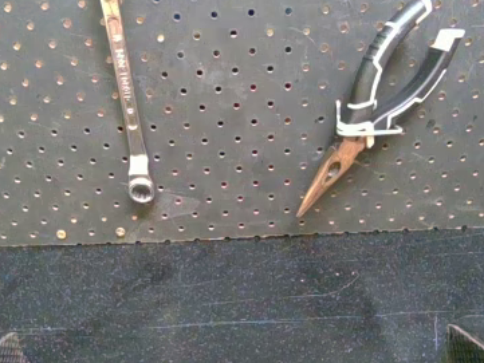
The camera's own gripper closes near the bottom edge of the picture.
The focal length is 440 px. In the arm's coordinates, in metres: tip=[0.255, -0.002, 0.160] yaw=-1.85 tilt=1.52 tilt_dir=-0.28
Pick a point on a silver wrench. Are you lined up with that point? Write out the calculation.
Silver wrench: pixel (141, 186)
Where the gripper would land if lowered vertically: below the image
Error right in the image ≈ -0.082 m
Error up in the image ≈ 0.234 m
Image right, in the arm's axes = (cos(yaw), sin(yaw)) = (cos(-1.85), sin(-1.85)) = (-0.276, -0.961)
Image up, in the arm's axes = (-sin(yaw), cos(yaw)) = (0.961, -0.276)
Move = error right * image right + error up * image up = -0.082 * (-0.276, -0.961) + 0.234 * (0.961, -0.276) = (0.248, 0.014) m
Goal = tip + move = (0.255, -0.002) + (0.248, 0.014) = (0.503, 0.012) m
Distance to move = sqrt(0.248^2 + 0.014^2) = 0.248 m
Lined up (within 0.02 m)? 0.248 >= 0.02, so no
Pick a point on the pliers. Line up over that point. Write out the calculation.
Pliers: pixel (368, 118)
Where the gripper would land if lowered vertically: below the image
Error right in the image ≈ 0.086 m
Error up in the image ≈ 0.224 m
Image right, in the arm's axes = (cos(yaw), sin(yaw)) = (cos(-1.85), sin(-1.85)) = (-0.276, -0.961)
Image up, in the arm's axes = (-sin(yaw), cos(yaw)) = (0.961, -0.276)
Move = error right * image right + error up * image up = 0.086 * (-0.276, -0.961) + 0.224 * (0.961, -0.276) = (0.192, -0.144) m
Goal = tip + move = (0.255, -0.002) + (0.192, -0.144) = (0.447, -0.146) m
Distance to move = sqrt(0.192^2 + (-0.144)^2) = 0.240 m
Lined up to begin with (within 0.02 m)? 0.240 >= 0.02, so no
